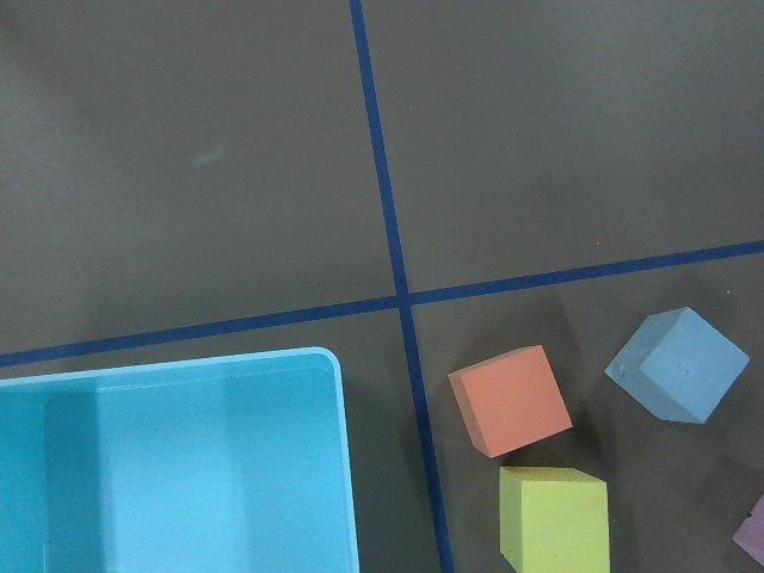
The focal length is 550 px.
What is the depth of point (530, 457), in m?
0.44
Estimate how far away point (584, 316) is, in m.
0.46
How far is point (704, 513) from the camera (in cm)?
43.8
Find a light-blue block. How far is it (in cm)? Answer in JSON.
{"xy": [677, 367], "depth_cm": 39.6}
